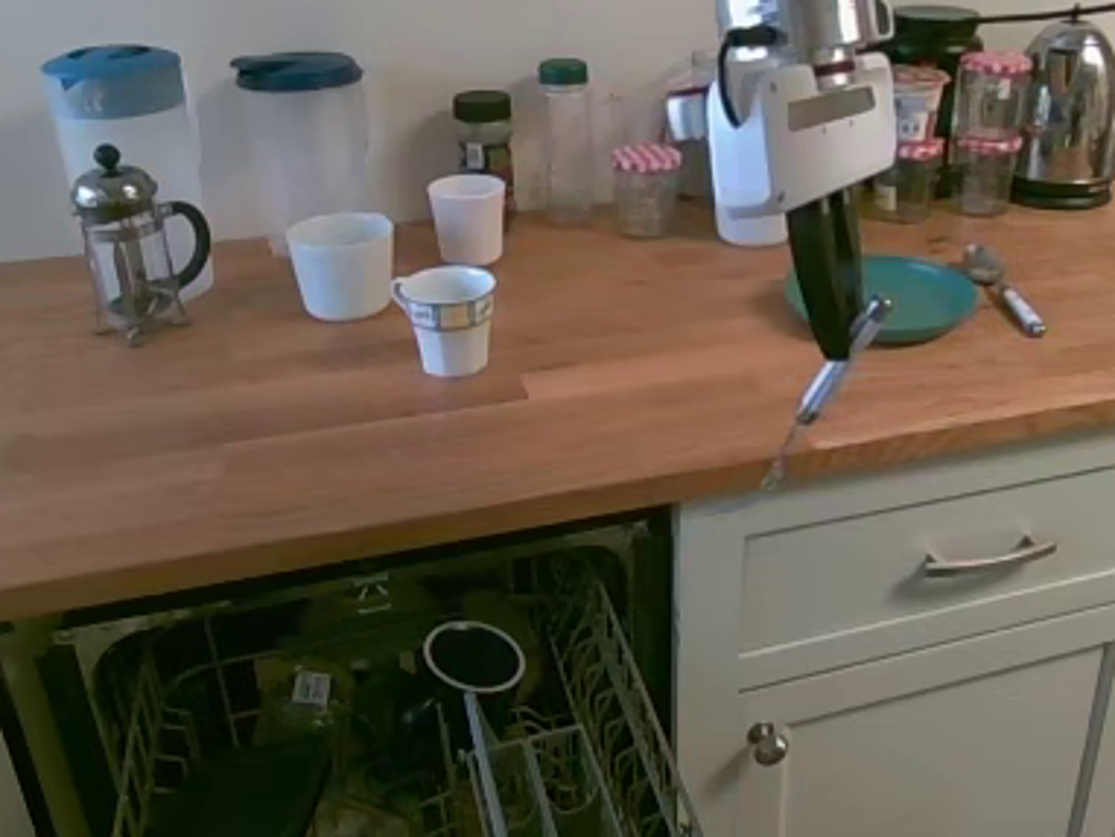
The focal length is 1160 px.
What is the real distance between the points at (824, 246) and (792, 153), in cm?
7.3
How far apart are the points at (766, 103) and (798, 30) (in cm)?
6.1
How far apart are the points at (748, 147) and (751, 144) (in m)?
0.002
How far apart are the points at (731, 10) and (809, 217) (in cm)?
12.2
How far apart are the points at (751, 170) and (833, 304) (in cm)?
12.3
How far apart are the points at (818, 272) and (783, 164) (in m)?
0.093
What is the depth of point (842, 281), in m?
0.677
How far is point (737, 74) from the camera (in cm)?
59.1
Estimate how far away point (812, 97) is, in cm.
64.3
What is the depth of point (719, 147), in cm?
59.5
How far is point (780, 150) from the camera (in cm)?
59.8
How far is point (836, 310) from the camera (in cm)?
67.5
